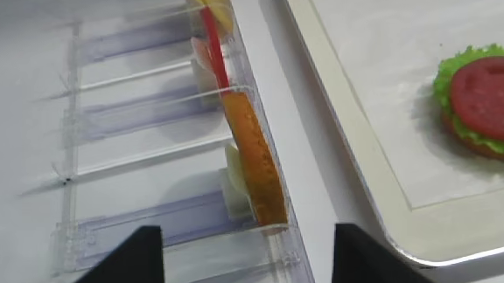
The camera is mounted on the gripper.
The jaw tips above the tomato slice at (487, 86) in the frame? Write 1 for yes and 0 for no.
0

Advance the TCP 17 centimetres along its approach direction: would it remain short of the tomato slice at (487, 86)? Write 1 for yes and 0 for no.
1

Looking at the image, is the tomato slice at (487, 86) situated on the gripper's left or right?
right

